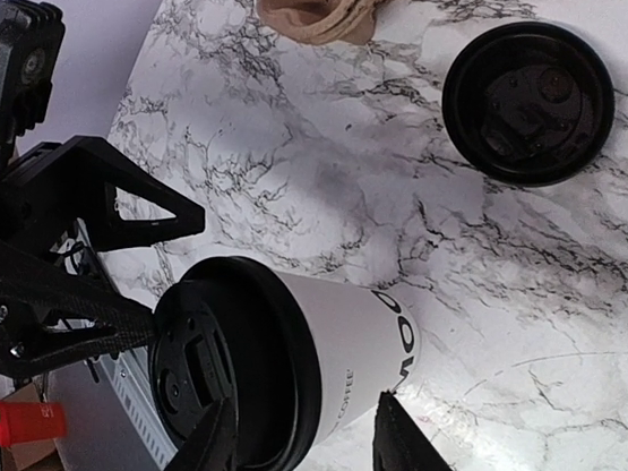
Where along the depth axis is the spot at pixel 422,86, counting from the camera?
22.3 cm.
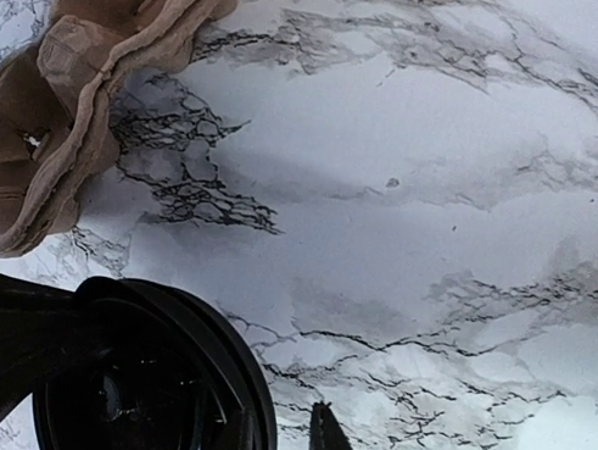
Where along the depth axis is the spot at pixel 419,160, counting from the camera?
18.3 cm.
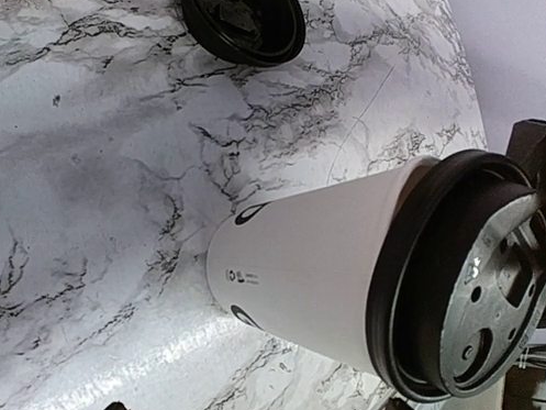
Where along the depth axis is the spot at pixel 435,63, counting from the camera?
44.6 cm.
